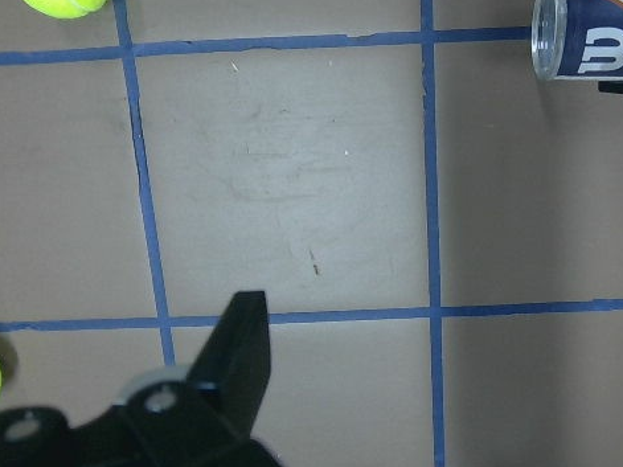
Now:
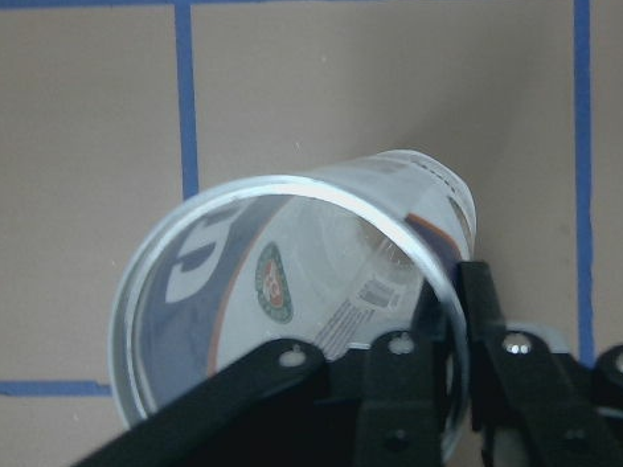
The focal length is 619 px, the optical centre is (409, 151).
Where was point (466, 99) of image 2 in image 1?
out of view
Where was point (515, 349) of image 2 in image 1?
on the gripper
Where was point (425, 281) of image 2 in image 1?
moved
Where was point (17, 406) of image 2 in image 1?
[284, 61]
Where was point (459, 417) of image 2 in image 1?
moved
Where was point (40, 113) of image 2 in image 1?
out of view
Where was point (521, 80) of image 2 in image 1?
out of view
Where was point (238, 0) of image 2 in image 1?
out of view
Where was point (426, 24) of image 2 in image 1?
out of view
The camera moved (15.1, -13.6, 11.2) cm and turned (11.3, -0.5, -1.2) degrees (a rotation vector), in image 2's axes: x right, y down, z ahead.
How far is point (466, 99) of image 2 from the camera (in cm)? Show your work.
Same point in image 1: out of view, so can't triangulate
Estimated depth ≈ 37.7 cm
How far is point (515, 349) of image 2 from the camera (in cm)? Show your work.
Same point in image 1: it moves with the camera, so can't triangulate
Estimated depth ≈ 11.6 cm
